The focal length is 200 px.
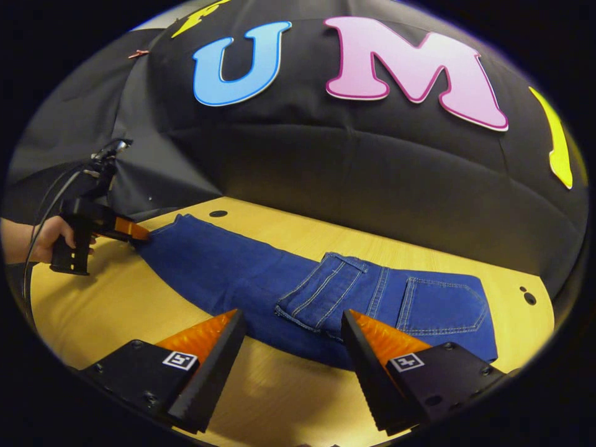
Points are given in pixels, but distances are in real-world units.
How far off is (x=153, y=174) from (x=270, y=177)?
51.5 centimetres

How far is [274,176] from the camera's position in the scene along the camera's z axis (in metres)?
0.501

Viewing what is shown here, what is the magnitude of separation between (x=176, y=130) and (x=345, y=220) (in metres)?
0.667

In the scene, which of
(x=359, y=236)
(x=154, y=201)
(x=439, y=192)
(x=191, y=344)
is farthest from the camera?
(x=154, y=201)

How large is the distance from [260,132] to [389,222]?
385 mm

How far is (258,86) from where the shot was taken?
0.339 m

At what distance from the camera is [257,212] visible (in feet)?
1.827

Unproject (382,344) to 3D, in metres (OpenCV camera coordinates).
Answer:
(0.051, 0.080, 0.088)

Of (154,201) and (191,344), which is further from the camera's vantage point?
(154,201)

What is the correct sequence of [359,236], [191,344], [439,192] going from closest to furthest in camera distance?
1. [191,344]
2. [439,192]
3. [359,236]

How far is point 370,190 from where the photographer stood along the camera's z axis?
0.396 meters

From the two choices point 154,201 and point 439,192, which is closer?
point 439,192

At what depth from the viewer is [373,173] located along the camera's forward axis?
0.371 meters

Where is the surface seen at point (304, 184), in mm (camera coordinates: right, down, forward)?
(16, -108, 476)

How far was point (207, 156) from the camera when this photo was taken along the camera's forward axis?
0.555 metres

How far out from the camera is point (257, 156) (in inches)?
18.84

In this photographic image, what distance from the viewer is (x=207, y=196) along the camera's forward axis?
649 mm

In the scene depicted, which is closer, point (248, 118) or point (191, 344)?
point (191, 344)

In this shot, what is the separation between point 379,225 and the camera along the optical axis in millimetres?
436

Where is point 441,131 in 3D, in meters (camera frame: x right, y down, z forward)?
(0.261, -0.189, 0.251)

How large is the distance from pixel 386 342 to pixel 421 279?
230 mm

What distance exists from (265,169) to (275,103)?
19.9 cm

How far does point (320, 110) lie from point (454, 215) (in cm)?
36.4
